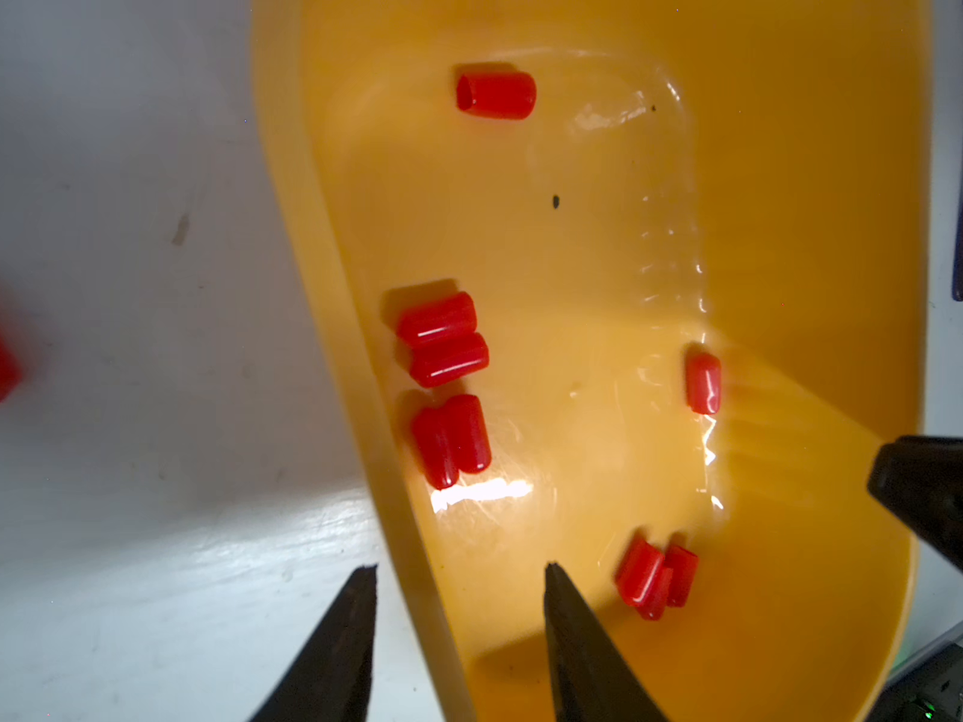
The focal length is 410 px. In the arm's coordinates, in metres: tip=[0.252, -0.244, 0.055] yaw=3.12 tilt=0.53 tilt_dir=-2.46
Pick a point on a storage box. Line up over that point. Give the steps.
Storage box: pixel (795, 187)
Going straight down, the gripper lands at: (412, 506)
Gap right in the picture ≈ 0.119 m
Gap up in the picture ≈ 0.095 m
Picture right, in the arm's axes = (cos(yaw), sin(yaw)) = (cos(3.12), sin(3.12)) = (-1.000, 0.022)
Picture up, in the arm's axes = (-sin(yaw), cos(yaw)) = (-0.022, -1.000)
Move = gap right × picture right + gap up × picture up = 0.119 × (-1.000, 0.022) + 0.095 × (-0.022, -1.000) = (-0.121, -0.092) m
Goal = tip + move = (0.252, -0.244) + (-0.121, -0.092) = (0.131, -0.336) m
Distance to move = √((-0.121)² + (-0.092)²) = 0.152 m
Already lined up (within 0.02 m)? 0.152 ≥ 0.02, so no
